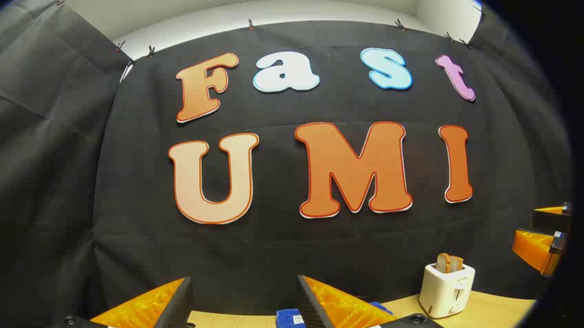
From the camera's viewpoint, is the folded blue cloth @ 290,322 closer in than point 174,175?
yes
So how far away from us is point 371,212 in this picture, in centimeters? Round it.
about 59 centimeters
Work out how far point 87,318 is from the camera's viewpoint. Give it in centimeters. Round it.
about 30 centimeters
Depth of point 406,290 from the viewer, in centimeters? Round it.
about 55 centimeters
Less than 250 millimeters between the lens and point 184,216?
no
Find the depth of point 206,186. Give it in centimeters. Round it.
about 64 centimeters
